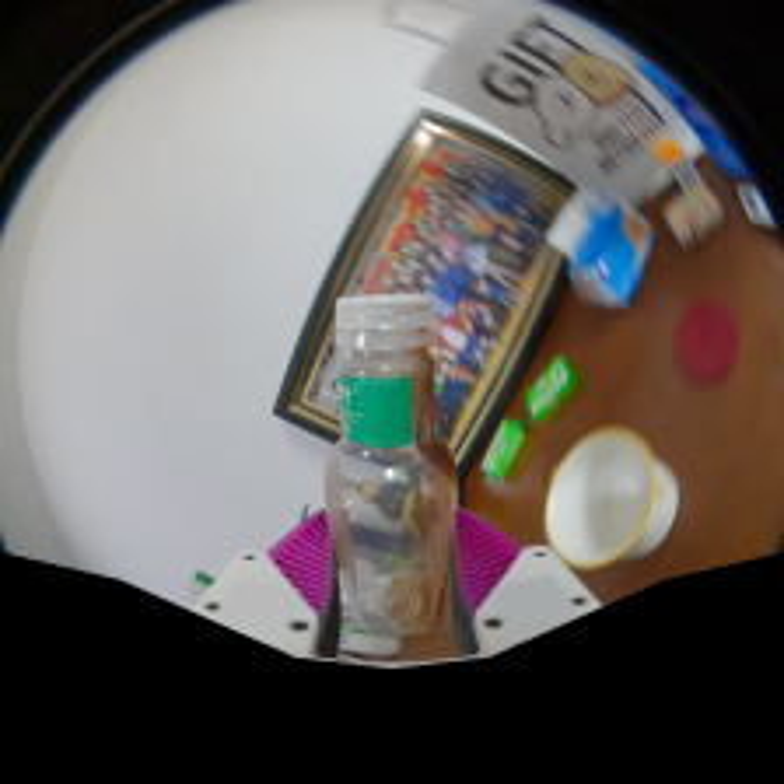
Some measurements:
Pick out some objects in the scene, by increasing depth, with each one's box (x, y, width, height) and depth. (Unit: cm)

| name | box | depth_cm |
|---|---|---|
| white bowl | [546, 427, 133, 143] | 17.4 |
| blue and white package | [567, 192, 87, 116] | 26.9 |
| green candy packet | [525, 357, 53, 67] | 35.5 |
| green candy packet | [483, 420, 42, 60] | 40.7 |
| framed group photo | [273, 112, 301, 364] | 41.7 |

